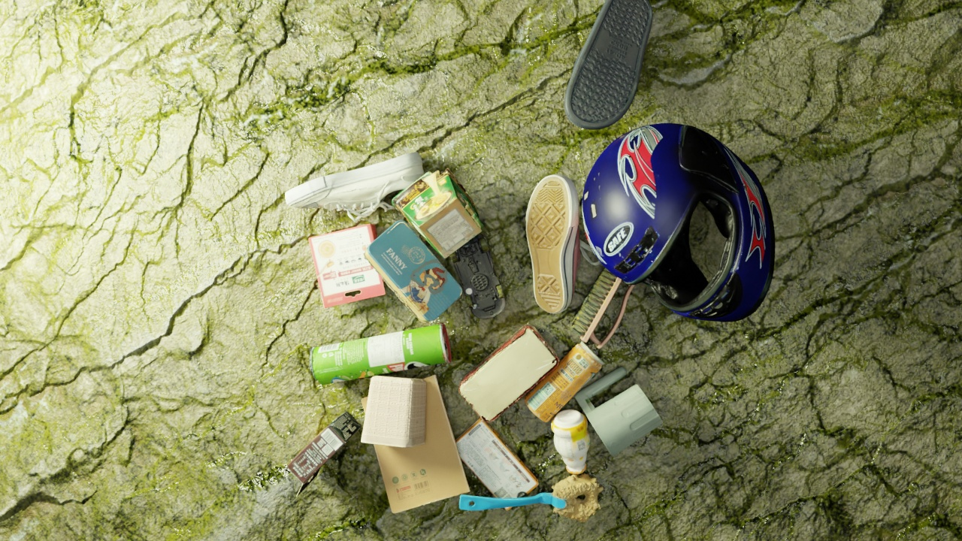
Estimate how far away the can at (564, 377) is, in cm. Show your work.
Edge pixels: (593, 351), (532, 413)
Real span parallel to the image plane ≈ 14.9 cm
Apparent span = √((593 - 532)² + (413 - 351)²) = 87 px
Focal length ≈ 690 px
Distance from the camera = focal length · real span / apparent span = 690 · 14.9 / 87 = 118.2 cm
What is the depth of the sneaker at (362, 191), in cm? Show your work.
Edge pixels: (288, 205), (423, 169)
Real span parallel to the image plane ≈ 24.2 cm
Apparent span = √((423 - 288)² + (205 - 169)²) = 140 px
Distance from the camera = focal length · real span / apparent span = 690 · 24.2 / 140 = 119.3 cm
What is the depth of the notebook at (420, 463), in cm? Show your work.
Edge pixels: (426, 377), (460, 494)
Real span parallel to the image plane ≈ 21.3 cm
Apparent span = √((460 - 426)² + (494 - 377)²) = 122 px
Distance from the camera = focal length · real span / apparent span = 690 · 21.3 / 122 = 120.5 cm
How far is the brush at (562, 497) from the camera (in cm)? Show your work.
Edge pixels: (460, 495), (598, 507)
Real span parallel to the image plane ≈ 23.8 cm
Apparent span = √((598 - 460)² + (507 - 495)²) = 139 px
Distance from the camera = focal length · real span / apparent span = 690 · 23.8 / 139 = 118.1 cm
